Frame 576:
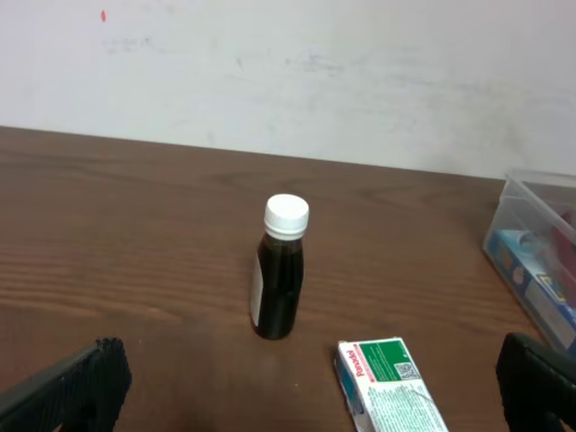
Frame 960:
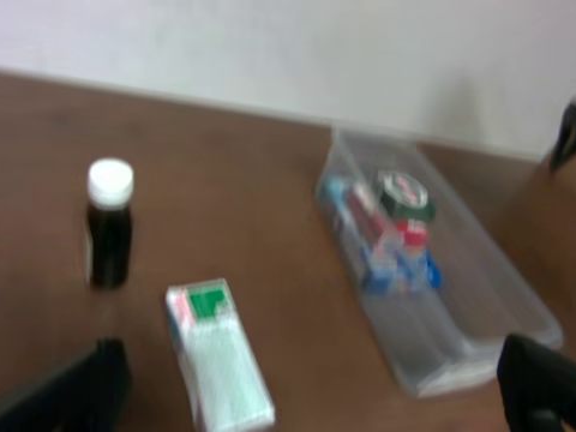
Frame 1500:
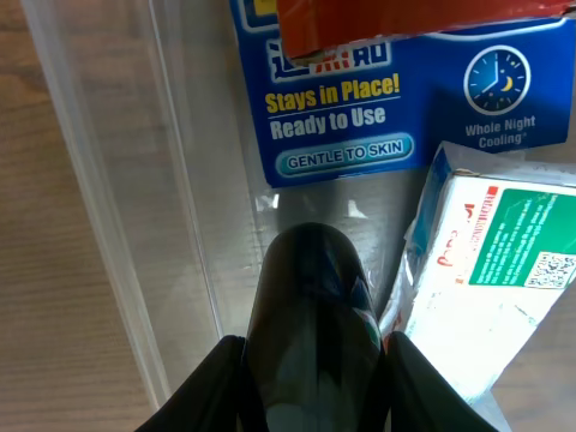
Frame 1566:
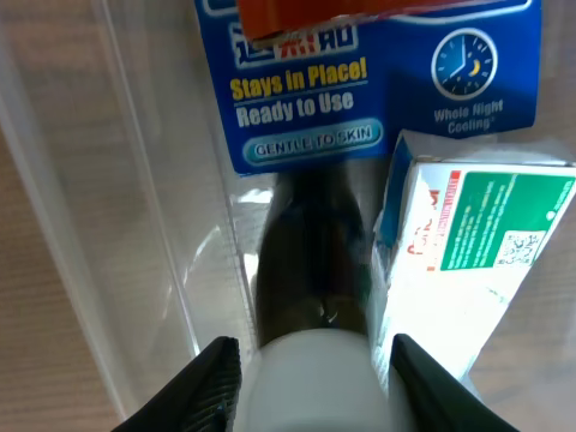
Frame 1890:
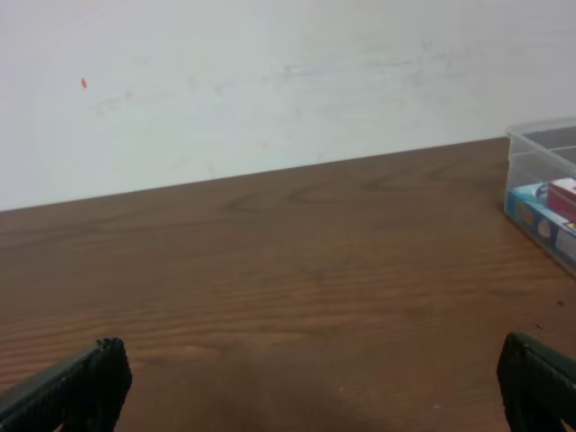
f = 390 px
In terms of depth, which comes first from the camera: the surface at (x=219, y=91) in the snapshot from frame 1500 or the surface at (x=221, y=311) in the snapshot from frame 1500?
the surface at (x=219, y=91) in the snapshot from frame 1500
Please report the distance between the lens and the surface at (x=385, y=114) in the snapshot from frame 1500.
0.119m
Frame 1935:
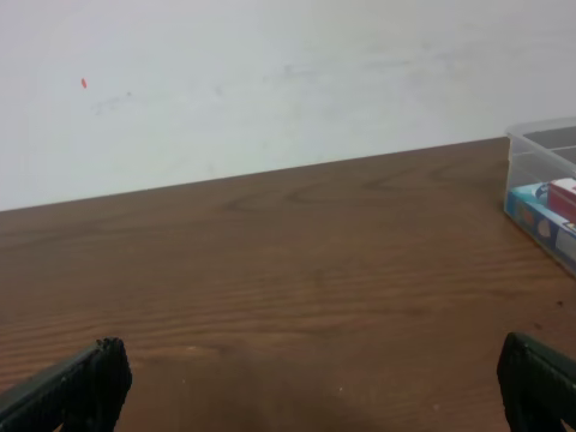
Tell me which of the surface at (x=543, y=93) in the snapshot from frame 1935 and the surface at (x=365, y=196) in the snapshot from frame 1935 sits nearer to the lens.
the surface at (x=365, y=196) in the snapshot from frame 1935
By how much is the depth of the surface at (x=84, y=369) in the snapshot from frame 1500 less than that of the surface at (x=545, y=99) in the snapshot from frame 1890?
0.409m
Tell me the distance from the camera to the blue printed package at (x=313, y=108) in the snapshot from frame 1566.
0.118m
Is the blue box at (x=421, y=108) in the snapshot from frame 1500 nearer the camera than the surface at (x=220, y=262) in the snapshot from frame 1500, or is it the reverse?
the blue box at (x=421, y=108) in the snapshot from frame 1500
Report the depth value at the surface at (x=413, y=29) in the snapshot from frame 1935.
0.544m
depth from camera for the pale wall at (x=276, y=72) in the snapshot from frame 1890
0.557m
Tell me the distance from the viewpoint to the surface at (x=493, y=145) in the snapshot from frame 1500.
0.121m
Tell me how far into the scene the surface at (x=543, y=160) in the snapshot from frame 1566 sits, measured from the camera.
0.103m
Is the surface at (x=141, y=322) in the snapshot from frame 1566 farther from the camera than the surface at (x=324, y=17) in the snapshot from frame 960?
no
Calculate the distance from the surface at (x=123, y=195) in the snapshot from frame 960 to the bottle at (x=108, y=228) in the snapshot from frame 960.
0.032m
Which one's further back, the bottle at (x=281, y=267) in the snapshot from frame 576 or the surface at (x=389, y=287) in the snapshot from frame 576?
the surface at (x=389, y=287) in the snapshot from frame 576
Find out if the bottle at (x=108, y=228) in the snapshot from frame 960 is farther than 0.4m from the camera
no
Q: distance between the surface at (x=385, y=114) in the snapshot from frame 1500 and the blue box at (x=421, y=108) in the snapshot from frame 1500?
0.011m
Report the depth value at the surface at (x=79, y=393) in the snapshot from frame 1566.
0.205m
